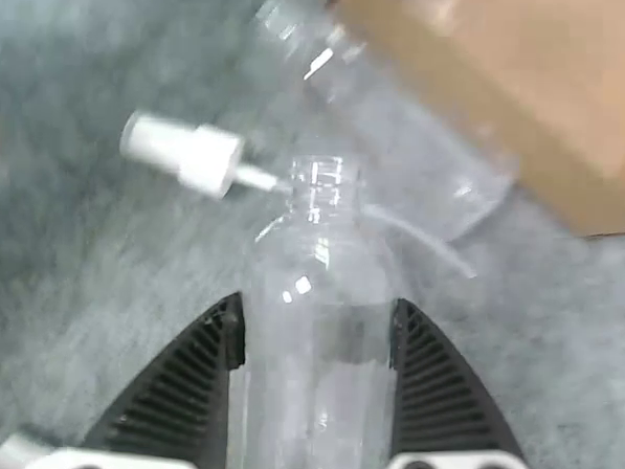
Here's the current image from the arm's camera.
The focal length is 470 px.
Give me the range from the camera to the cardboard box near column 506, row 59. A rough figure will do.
Somewhere near 18 cm.
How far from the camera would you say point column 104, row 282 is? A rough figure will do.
It's about 20 cm away.
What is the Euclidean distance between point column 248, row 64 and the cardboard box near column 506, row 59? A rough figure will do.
Somewhere around 11 cm.
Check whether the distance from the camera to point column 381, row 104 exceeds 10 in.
No
